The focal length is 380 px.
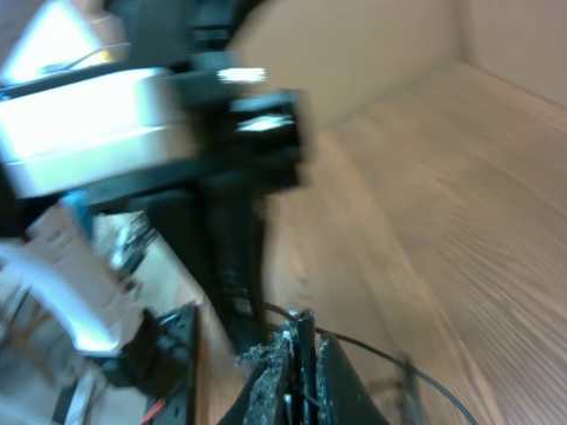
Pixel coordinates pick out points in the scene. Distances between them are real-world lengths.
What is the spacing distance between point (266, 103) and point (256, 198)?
0.040 metres

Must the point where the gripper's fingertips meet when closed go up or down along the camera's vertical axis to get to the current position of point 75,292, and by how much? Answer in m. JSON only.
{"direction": "down", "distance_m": 0.047}

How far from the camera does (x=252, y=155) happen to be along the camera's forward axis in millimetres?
161

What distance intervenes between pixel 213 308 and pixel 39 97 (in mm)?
101

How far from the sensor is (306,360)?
8.0cm

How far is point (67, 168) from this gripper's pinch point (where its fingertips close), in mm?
75

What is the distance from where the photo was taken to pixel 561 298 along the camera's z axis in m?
0.415

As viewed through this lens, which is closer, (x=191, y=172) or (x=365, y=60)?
(x=191, y=172)

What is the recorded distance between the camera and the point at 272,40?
0.850 m

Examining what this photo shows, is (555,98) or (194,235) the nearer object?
(194,235)

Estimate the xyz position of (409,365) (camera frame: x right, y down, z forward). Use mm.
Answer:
(150, 182, 446)

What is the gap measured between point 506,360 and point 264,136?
1.292 ft

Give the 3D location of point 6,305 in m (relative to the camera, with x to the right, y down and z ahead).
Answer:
(-1.515, 0.510, 2.223)

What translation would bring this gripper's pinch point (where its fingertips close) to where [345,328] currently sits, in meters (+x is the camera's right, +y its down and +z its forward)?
(0.079, 0.126, 0.431)

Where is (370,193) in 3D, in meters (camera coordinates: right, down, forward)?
(0.165, -0.037, 0.714)

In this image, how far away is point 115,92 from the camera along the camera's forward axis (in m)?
0.094

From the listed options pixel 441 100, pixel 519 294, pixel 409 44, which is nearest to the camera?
pixel 519 294

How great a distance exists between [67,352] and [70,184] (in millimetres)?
2414

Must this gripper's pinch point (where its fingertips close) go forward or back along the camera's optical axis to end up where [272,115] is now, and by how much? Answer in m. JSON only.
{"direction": "forward", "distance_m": 0.068}

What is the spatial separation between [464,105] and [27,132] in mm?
841

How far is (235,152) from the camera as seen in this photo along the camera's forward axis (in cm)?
15.8

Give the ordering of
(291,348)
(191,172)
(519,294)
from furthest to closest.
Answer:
(519,294) > (191,172) > (291,348)

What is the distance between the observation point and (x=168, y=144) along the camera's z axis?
0.103 meters

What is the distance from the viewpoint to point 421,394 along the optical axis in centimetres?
41.6

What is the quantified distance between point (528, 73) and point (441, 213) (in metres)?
0.360

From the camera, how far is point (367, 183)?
73.9cm

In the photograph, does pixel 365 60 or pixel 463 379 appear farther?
pixel 365 60
